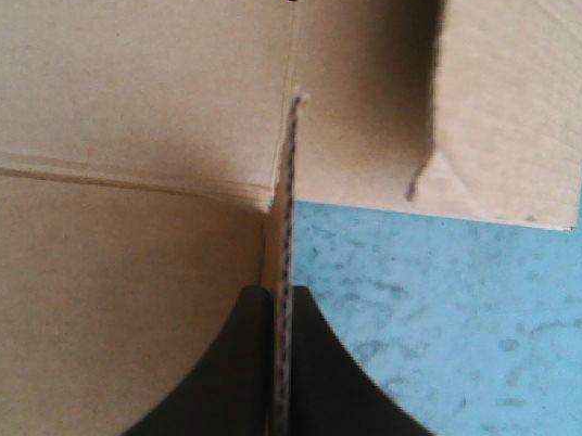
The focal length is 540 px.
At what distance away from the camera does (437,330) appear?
176mm

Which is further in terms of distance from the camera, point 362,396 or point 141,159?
point 141,159

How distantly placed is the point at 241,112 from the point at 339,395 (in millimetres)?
95

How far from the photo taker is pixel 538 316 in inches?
7.44

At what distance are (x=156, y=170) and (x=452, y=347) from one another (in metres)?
0.11

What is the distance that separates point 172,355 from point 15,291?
0.04 m

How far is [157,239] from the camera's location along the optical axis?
0.15 metres

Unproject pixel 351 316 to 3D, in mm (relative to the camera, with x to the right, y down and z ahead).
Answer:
(18, 30, 166)

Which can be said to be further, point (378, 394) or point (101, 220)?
point (101, 220)

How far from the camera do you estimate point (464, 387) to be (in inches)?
7.16

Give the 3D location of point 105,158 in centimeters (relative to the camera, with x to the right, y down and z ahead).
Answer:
(-5.0, -1.6, 14.4)

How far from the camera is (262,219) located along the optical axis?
0.16 meters

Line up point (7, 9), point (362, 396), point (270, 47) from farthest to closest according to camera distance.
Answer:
point (270, 47) → point (7, 9) → point (362, 396)

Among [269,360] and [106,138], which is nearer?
[269,360]

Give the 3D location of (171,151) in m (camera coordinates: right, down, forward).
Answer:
(-0.034, -0.019, 0.149)

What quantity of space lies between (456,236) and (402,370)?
0.05 meters

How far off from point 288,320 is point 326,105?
79 mm

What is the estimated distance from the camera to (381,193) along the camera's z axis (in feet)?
0.55

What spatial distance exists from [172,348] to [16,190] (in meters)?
0.06

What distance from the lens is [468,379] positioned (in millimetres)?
182

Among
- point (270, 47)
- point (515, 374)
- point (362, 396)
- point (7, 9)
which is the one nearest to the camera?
point (362, 396)

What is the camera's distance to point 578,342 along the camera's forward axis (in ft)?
0.64

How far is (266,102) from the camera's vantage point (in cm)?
15.6
